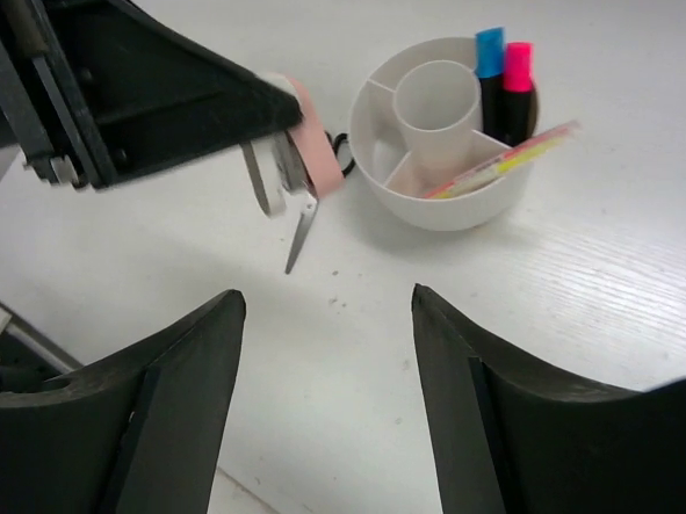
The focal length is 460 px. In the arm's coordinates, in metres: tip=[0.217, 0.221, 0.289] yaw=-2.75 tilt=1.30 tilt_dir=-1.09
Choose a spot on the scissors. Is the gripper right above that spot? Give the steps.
Scissors: pixel (301, 236)
Where the gripper would land: (437, 381)
Gap right in the picture ≈ -0.121 m
Gap up in the picture ≈ 0.146 m
Picture right, in the arm's axes = (cos(yaw), sin(yaw)) = (cos(-2.75), sin(-2.75)) = (-0.924, -0.382)
Picture up, in the arm's axes = (-sin(yaw), cos(yaw)) = (0.382, -0.924)
Move = gap right × picture right + gap up × picture up = -0.121 × (-0.924, -0.382) + 0.146 × (0.382, -0.924) = (0.168, -0.089) m
Target = tip + move = (0.217, 0.221) + (0.168, -0.089) = (0.385, 0.132) m
Length of the move = √(0.168² + (-0.089)²) = 0.190 m
Lined up (within 0.02 m)? 0.190 ≥ 0.02, so no
